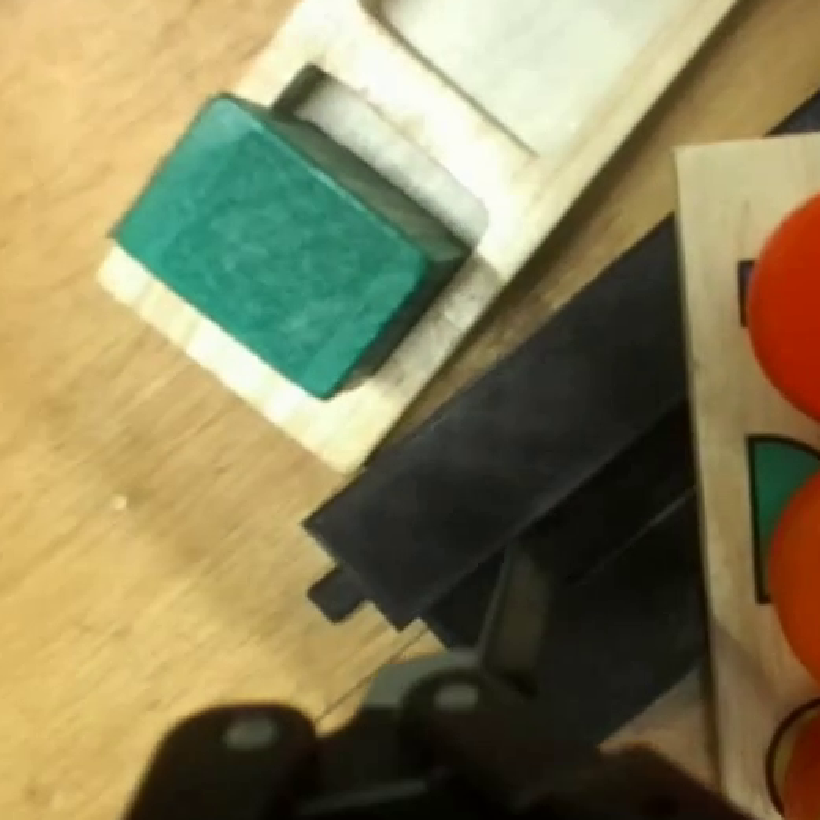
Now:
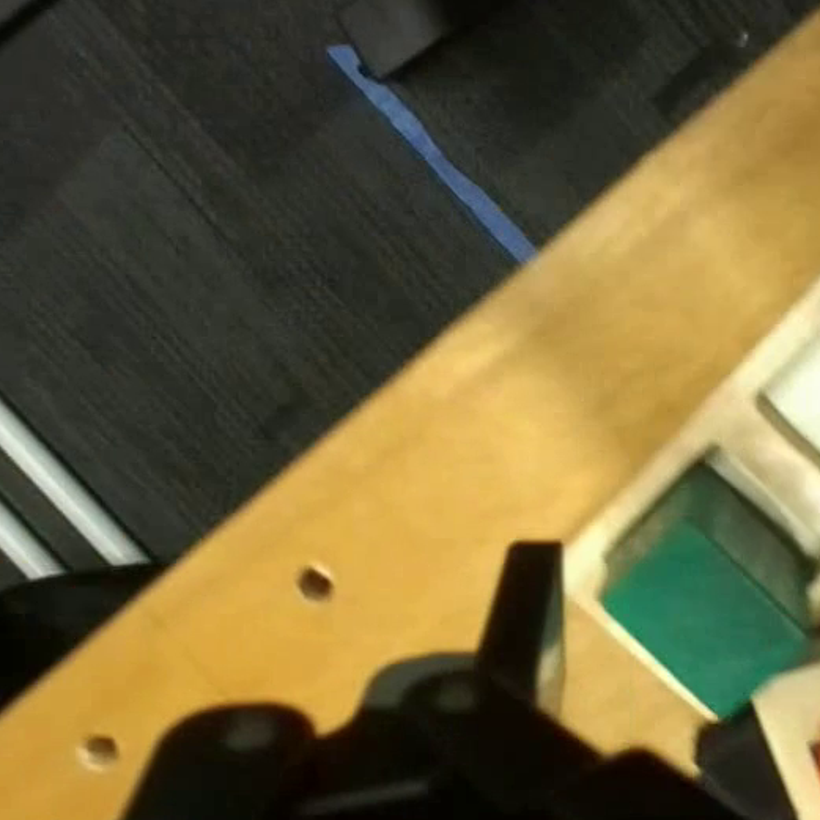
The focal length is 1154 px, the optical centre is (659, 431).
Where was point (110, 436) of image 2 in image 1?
out of view
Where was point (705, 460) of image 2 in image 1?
[306, 101]
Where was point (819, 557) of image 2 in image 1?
[467, 232]
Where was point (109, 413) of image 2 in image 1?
out of view
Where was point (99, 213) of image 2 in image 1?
out of view
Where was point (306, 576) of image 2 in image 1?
out of view
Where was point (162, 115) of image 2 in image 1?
out of view
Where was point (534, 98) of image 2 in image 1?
hidden
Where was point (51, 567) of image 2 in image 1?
out of view
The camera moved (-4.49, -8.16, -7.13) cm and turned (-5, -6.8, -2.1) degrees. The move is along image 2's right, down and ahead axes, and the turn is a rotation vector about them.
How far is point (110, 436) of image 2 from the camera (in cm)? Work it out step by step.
Match in image 1: out of view, so can't triangulate
Depth ≈ 126.5 cm
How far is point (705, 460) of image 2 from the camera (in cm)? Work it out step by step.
Match in image 1: (306, 101)
Lens distortion: small
With the camera's turn undone = (306, 101) rotated by (5, 6.8, 2.1) degrees = (457, -10)
Parallax in y = -10 - 460 = -470 px
Pixels from centre = -10 - 431 = -441 px
Depth = (focal length * move down - pixels from centre * move ahead) / parallax = (1154 * (-8.16) - (-441) * (-7.13)) / (-470) = (-9416.64 - 3144.33) / (-470) = -12560.97 / (-470) = 26.7 cm
